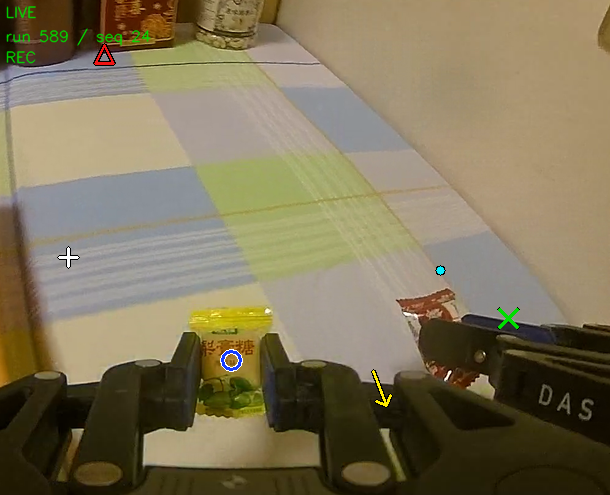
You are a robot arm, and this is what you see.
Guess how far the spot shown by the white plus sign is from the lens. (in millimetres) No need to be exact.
From where the picture was taken, the spot shown by the white plus sign is about 315 mm away.
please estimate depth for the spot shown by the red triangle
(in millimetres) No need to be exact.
Seen from the camera, the spot shown by the red triangle lies at a depth of 538 mm.
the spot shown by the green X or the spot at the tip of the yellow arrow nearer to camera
Of the spot shown by the green X and the spot at the tip of the yellow arrow, the lower depth value goes to the spot at the tip of the yellow arrow.
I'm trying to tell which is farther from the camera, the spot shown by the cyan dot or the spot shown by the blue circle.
Between the spot shown by the cyan dot and the spot shown by the blue circle, the one lying at greater depth is the spot shown by the cyan dot.
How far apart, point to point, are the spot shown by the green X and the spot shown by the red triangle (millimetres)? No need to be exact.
The segment joining the spot shown by the green X and the spot shown by the red triangle has a length of 586 mm.
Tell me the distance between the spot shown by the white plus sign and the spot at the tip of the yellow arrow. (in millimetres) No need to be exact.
The Euclidean distance from the spot shown by the white plus sign to the spot at the tip of the yellow arrow measures 298 mm.
